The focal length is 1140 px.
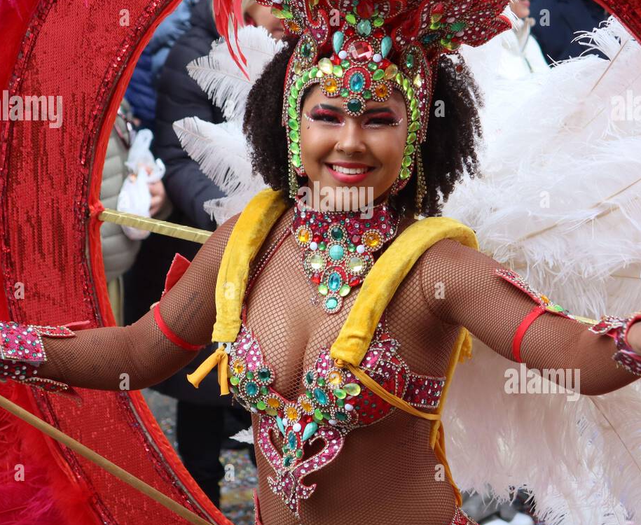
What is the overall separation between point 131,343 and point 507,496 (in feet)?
3.78

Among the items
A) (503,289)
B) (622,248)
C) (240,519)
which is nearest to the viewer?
(503,289)

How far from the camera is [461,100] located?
7.61 ft

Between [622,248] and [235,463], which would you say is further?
[235,463]

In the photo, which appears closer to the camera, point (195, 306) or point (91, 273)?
point (195, 306)

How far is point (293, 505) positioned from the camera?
2160 millimetres

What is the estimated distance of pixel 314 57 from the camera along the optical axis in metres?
2.13

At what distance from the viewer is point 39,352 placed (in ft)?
7.44

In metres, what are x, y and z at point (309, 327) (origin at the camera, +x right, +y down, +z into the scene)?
(-0.02, 0.12, 2.15)

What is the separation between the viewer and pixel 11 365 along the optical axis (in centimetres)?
226

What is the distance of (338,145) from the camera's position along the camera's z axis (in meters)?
2.06

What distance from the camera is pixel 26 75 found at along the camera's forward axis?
2749 mm

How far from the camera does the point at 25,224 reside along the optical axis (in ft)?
9.26

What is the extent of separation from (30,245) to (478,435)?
120 cm

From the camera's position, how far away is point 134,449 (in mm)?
2835

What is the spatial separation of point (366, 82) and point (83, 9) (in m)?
0.95

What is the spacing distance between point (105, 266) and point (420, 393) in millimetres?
2230

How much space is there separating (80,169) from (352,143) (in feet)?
3.21

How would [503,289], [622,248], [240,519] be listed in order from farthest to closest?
1. [240,519]
2. [622,248]
3. [503,289]

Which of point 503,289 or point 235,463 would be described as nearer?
point 503,289

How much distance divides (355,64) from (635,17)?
0.59 metres

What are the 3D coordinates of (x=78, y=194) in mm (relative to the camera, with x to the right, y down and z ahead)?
(-592, -165, 2796)

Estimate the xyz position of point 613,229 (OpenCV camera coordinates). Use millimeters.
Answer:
(680, -76, 2646)
